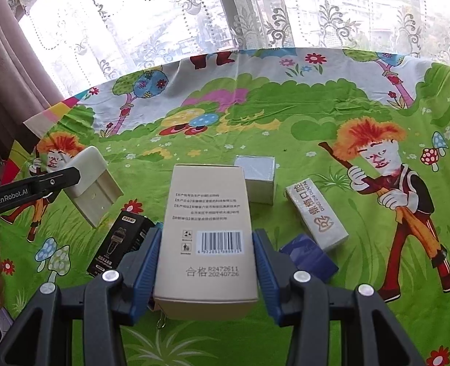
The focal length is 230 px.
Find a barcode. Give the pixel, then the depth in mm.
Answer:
(207,235), 114 mm

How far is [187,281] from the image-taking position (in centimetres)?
9.7

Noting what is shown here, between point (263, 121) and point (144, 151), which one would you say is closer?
point (263, 121)

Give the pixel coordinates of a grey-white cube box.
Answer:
(257, 180)

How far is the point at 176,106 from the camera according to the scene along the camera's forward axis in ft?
1.500

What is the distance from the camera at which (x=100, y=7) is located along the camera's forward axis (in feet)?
1.281

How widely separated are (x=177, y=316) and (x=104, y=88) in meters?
0.639

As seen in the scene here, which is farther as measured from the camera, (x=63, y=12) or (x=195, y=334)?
(x=63, y=12)

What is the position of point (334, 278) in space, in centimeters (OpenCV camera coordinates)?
(9.9, 8.5, 17.0)

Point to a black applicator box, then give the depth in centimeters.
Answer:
(119, 243), 20.1 centimeters

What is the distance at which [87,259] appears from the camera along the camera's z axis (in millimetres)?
240

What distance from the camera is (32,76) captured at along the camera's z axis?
0.431 metres

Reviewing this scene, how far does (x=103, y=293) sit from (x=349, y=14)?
1.865ft

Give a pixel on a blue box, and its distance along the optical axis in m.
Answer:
(307,260), 0.166 m

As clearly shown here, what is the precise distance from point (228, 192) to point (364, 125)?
26.8 cm

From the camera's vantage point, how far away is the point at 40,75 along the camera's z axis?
458 mm

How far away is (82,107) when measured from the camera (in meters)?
0.483

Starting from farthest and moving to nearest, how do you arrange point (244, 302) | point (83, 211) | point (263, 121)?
point (263, 121) > point (83, 211) > point (244, 302)

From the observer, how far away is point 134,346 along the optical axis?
161 mm

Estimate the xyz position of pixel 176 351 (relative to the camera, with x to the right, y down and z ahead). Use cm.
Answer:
(-3.9, 15.1, 15.5)

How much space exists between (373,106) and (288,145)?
0.576 ft
